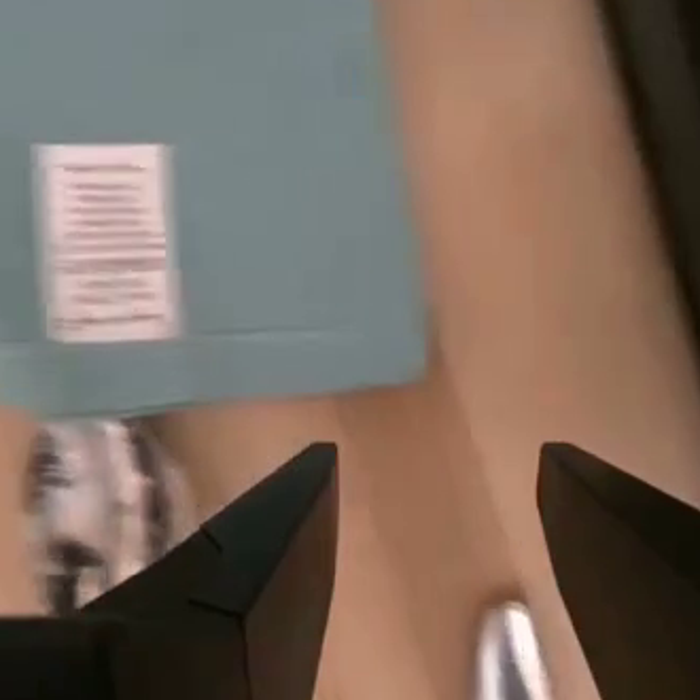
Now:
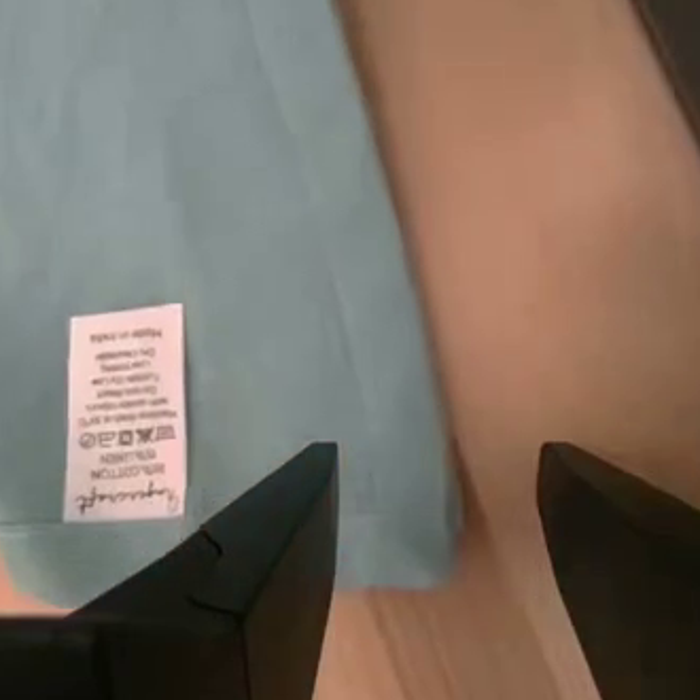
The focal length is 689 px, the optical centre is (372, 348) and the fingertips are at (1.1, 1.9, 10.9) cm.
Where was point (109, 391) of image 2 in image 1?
[88, 221]
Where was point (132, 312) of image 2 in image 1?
[112, 148]
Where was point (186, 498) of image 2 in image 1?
[181, 323]
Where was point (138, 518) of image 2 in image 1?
[129, 340]
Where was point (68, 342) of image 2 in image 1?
[35, 170]
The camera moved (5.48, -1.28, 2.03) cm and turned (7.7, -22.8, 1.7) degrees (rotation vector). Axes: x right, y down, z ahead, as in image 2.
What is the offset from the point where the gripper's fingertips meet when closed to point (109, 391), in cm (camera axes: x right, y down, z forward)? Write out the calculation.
In image 1: (88, 221)
Lens distortion: small
Corrected for the turn = (88, 221) rotated by (-7.7, 22.8, -1.7) degrees = (377, 326)
Disparity in x = 377 − 109 = 268 px
Pixels from centre = 377 − 372 = 5 px
Depth = (focal length × move right − pixels from centre × move ahead) ÷ disparity = (689 × 5.48 − 5 × 2.03) ÷ 268 = (3775.72 − 10.15) ÷ 268 = 3765.57 ÷ 268 = 14.1 cm
Right of the camera = (x − centre x) × depth ÷ focal length = (109 − 372) × 14.1 ÷ 689 = -5.4 cm
Down from the camera = (y − centre y) × depth ÷ focal length = (391 − 348) × 14.1 ÷ 689 = 0.9 cm
Offset = (right, down, depth) − fingertips = (-5.4, 0.9, 14.1) − (1.1, 1.9, 10.9) = (-6.5, -1.0, 3.2) cm
Is that point where the fingertips would close? no
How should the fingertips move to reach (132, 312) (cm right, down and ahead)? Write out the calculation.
In image 1: (112, 148)
Lens distortion: small
Corrected for the turn = (112, 148) rotated by (-7.7, 22.8, -1.7) degrees = (397, 259)
Disparity in x = 397 − 132 = 265 px
Pixels from centre = 397 − 372 = 25 px
Depth = (focal length × move right − pixels from centre × move ahead) ÷ disparity = (689 × 5.48 − 25 × 2.03) ÷ 265 = (3775.72 − 50.75) ÷ 265 = 3724.97 ÷ 265 = 14.1 cm
Right of the camera = (x − centre x) × depth ÷ focal length = (132 − 372) × 14.1 ÷ 689 = -4.9 cm
Down from the camera = (y − centre y) × depth ÷ focal length = (312 − 348) × 14.1 ÷ 689 = -0.7 cm
Offset = (right, down, depth) − fingertips = (-4.9, -0.7, 14.1) − (1.1, 1.9, 10.9) = (-6.0, -2.6, 3.2) cm
Is that point where the fingertips would close? no
